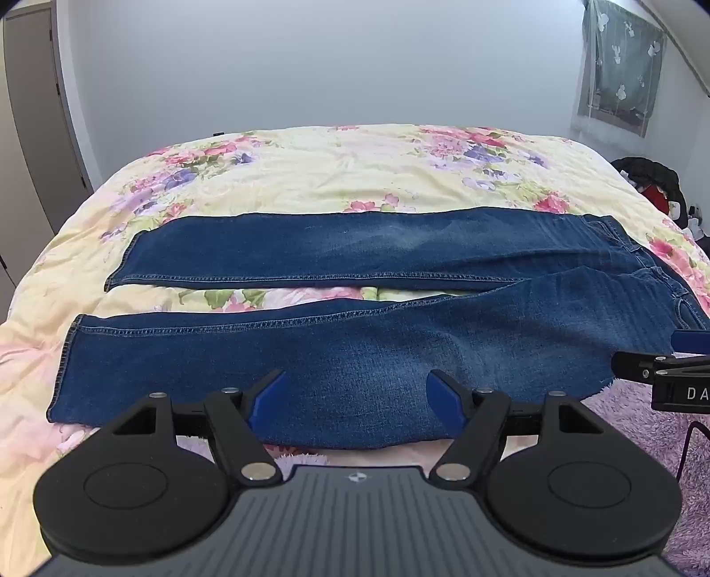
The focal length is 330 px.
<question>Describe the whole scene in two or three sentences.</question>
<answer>A pair of dark blue jeans lies spread out on its side across a bed with a pale yellow, flowered cover. A black gripper with blue fingertips is in the foreground, and part of a second one shows at the right edge. Behind the bed are a plain pale wall, a grey door on the left and a small curtained window on the right.</answer>
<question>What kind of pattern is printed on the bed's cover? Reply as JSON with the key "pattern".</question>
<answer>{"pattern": "floral"}</answer>
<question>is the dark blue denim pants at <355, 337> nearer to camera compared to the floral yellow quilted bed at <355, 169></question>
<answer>yes</answer>
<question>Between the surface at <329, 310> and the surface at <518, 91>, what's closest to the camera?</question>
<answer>surface at <329, 310></answer>
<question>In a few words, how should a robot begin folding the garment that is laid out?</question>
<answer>Lay one leg over the other</answer>
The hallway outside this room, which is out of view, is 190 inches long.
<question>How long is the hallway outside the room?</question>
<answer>190 inches</answer>
